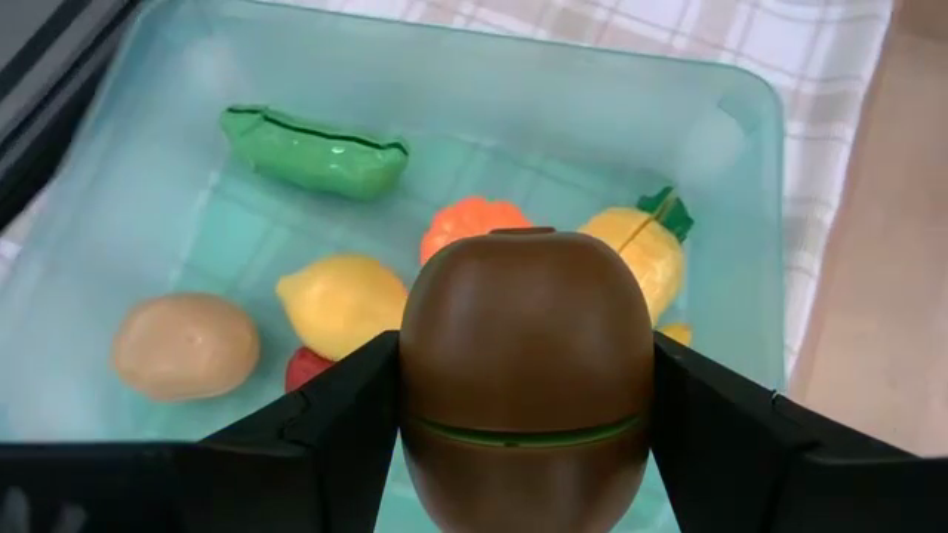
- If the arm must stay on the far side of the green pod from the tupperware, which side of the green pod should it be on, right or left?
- Left
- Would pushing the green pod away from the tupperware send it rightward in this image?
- No
